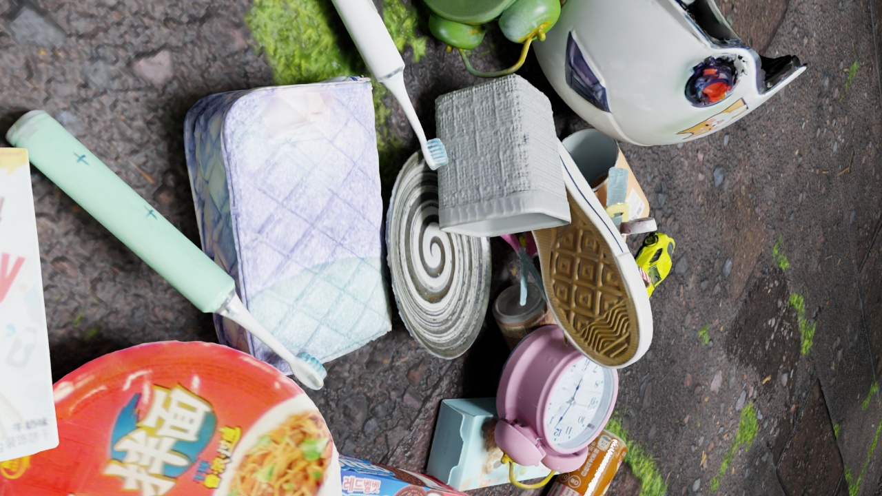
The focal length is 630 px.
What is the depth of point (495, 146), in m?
0.48
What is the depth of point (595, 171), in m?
0.64
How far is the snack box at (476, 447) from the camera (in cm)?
65.8
